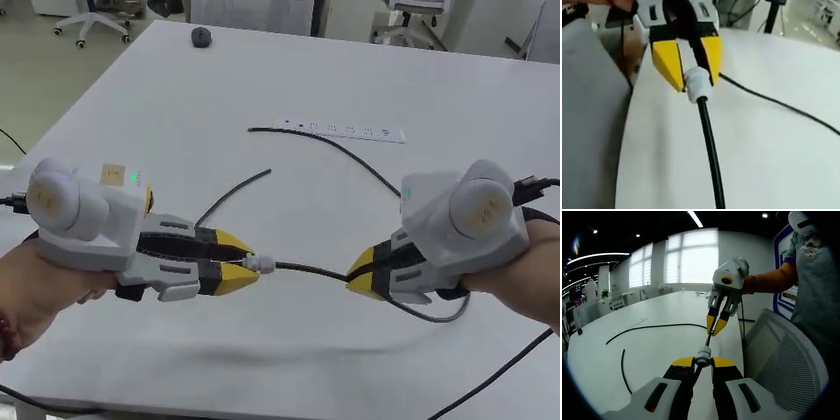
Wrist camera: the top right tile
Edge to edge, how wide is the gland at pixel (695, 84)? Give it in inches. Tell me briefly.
Looks like 0.7 inches.

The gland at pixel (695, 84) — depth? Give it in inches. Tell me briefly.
Maybe 5.6 inches.

